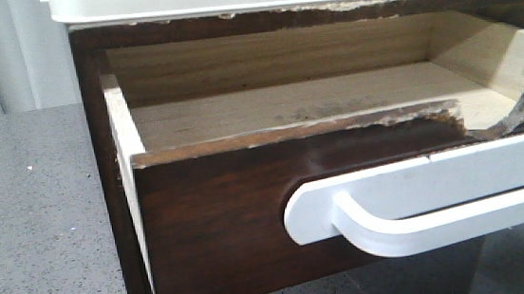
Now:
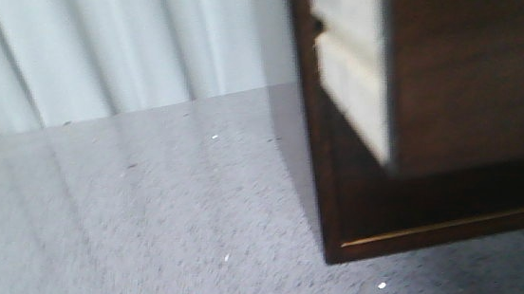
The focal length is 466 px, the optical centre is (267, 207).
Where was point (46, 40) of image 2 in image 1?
out of view
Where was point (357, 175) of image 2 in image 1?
hidden
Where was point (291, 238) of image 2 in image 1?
out of view
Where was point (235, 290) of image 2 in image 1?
out of view
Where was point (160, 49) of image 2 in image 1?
out of view
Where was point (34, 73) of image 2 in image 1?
out of view
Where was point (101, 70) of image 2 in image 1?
out of view
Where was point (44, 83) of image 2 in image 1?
out of view
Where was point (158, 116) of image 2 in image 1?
out of view
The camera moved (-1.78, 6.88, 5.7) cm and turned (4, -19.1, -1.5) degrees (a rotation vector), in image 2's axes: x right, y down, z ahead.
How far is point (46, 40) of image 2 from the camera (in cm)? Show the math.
Match in image 1: out of view, so can't triangulate
Estimated depth: about 60.5 cm
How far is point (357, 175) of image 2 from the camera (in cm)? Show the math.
Match in image 1: hidden, so can't triangulate
Estimated depth: about 25.2 cm
